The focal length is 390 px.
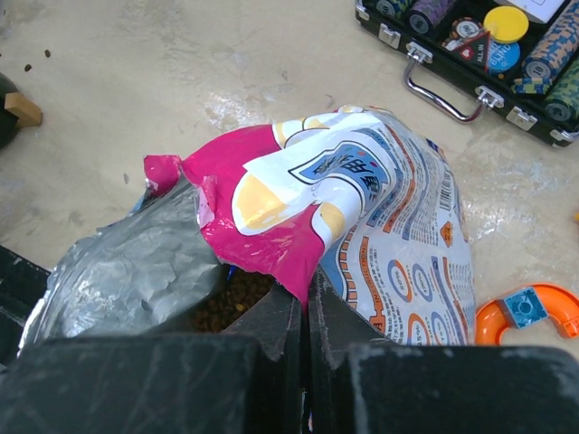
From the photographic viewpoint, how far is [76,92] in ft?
1.770

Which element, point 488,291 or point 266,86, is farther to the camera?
point 266,86

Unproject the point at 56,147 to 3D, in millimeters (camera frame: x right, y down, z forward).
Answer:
(-303, -90, 523)

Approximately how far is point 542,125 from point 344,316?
0.430m

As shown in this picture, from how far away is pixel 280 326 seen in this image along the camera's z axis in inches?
3.40

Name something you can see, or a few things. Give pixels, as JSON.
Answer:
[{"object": "open bag", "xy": [388, 208]}]

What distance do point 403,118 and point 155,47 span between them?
34.5cm

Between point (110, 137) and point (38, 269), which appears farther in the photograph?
point (110, 137)

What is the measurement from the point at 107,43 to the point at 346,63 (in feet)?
1.086

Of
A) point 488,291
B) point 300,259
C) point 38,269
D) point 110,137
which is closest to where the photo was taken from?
point 300,259

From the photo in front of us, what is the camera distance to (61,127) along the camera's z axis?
530 mm

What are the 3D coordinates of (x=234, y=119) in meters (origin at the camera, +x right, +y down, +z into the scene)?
(-0.068, -0.122, 0.499)

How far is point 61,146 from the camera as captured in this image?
0.523 m

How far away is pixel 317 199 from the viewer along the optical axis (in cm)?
13.5

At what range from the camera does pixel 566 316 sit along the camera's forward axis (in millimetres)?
384

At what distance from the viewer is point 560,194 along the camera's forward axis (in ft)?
1.391

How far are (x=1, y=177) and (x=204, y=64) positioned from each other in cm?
30.1

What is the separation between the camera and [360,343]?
0.255 ft
